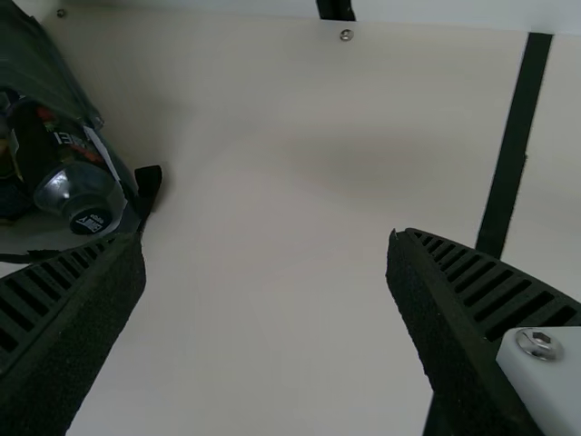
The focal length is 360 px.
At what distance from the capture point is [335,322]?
0.911ft

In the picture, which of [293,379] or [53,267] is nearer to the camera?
[53,267]

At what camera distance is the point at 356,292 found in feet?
0.919

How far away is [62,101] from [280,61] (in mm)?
206

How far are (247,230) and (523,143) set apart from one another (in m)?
0.237

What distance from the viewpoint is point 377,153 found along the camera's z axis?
0.309 m

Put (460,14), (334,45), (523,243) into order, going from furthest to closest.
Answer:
1. (334,45)
2. (460,14)
3. (523,243)

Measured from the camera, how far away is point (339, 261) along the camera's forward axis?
0.955 ft

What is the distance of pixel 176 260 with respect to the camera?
1.100 ft

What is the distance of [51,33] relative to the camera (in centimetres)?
50.2

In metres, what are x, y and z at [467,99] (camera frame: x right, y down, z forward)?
(0.150, -0.100, 0.300)

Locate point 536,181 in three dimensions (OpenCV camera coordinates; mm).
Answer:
(185, -27, 267)

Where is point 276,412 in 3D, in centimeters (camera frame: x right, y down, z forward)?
(-1.1, 14.9, 27.1)

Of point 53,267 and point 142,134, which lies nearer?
point 53,267

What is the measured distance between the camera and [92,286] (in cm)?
8.5

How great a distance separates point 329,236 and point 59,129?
297mm

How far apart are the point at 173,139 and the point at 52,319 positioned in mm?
332

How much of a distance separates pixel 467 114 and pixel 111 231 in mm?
353

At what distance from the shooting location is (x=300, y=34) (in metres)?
0.373

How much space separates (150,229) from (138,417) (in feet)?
0.549

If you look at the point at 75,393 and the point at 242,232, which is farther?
the point at 242,232

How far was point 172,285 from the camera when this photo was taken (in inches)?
12.93

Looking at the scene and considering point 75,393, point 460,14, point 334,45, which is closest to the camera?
point 75,393
